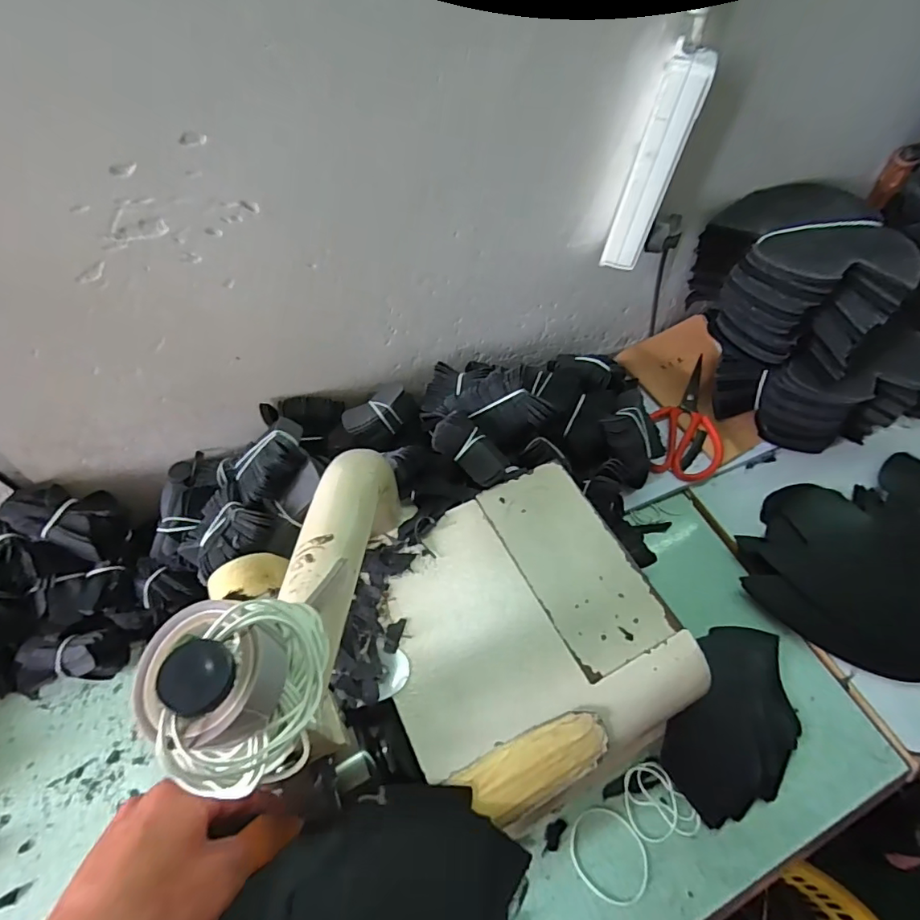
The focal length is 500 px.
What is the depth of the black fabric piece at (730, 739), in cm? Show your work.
Endpoints: (774, 634), (704, 824)
Actual size ≈ 19.2 cm
Apparent size = √((774 - 704)² + (824 - 634)²) = 202 px
Depth = focal length × actual size / apparent size = 500 × 19.2 / 202 = 47.5 cm
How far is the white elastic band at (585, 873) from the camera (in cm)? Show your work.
Endpoints: (609, 808), (609, 904)
Actual size ≈ 8.2 cm
Apparent size = 904 - 808 = 96 px
Depth = focal length × actual size / apparent size = 500 × 8.2 / 96 = 42.7 cm
